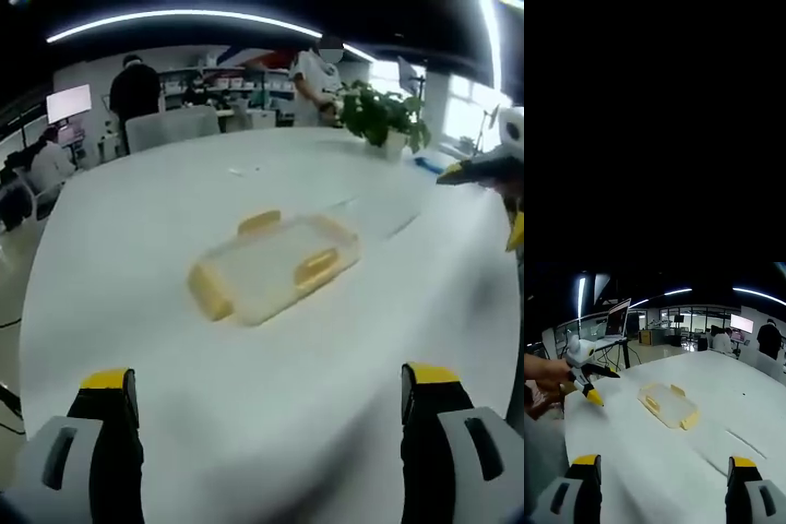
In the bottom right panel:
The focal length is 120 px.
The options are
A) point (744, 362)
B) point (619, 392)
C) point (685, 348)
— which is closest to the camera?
point (619, 392)

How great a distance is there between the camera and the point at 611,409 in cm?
32.1

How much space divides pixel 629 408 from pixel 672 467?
204mm

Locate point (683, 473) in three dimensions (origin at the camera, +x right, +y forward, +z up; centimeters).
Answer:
(4.9, 16.3, -14.5)

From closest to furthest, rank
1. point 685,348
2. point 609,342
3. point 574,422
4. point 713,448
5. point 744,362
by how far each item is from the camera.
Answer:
point 713,448, point 574,422, point 609,342, point 744,362, point 685,348

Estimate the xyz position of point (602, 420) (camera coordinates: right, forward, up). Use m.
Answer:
(-0.145, 0.283, -0.074)

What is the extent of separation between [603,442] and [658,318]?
7.155m

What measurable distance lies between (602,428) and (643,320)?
21.724 feet

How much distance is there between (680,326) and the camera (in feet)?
16.766

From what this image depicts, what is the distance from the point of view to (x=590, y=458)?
83 millimetres

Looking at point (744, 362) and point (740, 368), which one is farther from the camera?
point (744, 362)

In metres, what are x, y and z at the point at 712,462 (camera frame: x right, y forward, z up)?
(0.111, 0.175, -0.135)

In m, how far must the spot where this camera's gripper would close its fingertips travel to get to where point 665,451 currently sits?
0.100

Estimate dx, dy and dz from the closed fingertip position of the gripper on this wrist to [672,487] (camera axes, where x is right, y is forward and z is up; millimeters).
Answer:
(6, 22, -94)

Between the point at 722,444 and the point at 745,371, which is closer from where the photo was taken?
the point at 722,444

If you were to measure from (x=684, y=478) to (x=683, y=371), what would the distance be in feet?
1.476

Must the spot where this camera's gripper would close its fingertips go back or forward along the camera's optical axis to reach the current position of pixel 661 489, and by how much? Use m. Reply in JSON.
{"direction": "forward", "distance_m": 0.020}

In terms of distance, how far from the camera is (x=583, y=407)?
33.3cm

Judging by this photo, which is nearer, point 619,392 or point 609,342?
point 619,392

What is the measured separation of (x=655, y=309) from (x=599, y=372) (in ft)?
23.000

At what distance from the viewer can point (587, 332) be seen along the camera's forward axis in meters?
4.606

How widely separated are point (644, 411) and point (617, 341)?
439mm

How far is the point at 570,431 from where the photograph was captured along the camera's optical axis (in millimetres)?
247

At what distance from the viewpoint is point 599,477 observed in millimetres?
74

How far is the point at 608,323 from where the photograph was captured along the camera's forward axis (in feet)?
2.275

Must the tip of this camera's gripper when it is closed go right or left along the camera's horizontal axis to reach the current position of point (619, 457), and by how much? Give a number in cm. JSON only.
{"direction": "left", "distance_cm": 9.5}

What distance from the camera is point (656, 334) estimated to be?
14.699 ft
